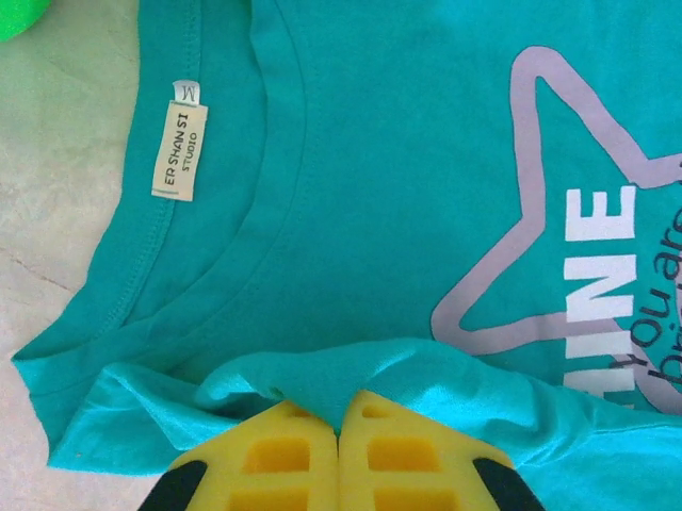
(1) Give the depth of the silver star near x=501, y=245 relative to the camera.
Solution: About 180 millimetres
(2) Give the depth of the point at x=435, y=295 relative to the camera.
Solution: About 179 millimetres
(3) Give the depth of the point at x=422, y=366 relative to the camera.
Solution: About 130 millimetres
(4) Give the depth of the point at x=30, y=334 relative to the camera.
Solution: About 173 millimetres
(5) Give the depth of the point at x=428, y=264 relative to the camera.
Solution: About 178 millimetres
